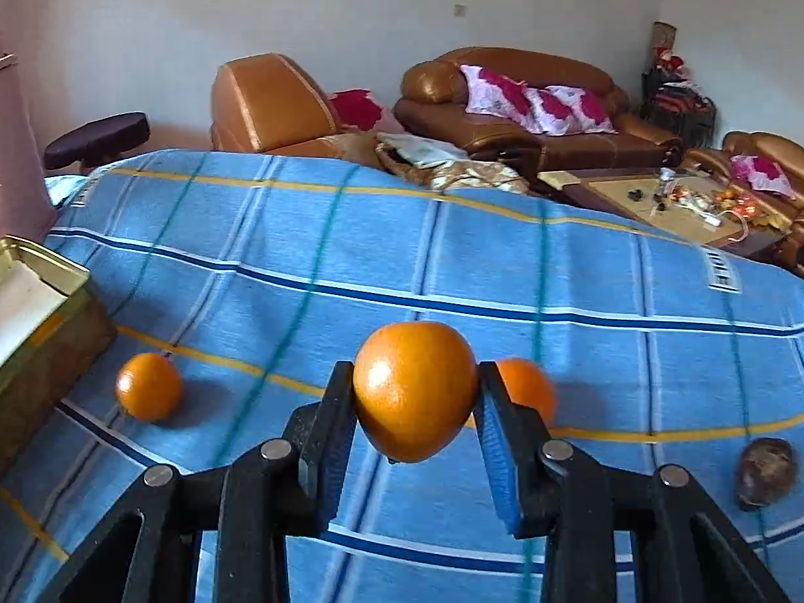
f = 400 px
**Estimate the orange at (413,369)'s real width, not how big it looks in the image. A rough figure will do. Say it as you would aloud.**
Three centimetres

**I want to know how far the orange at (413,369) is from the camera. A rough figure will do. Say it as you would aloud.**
Ten centimetres

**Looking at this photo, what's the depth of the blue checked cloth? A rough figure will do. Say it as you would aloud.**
Twenty-eight centimetres

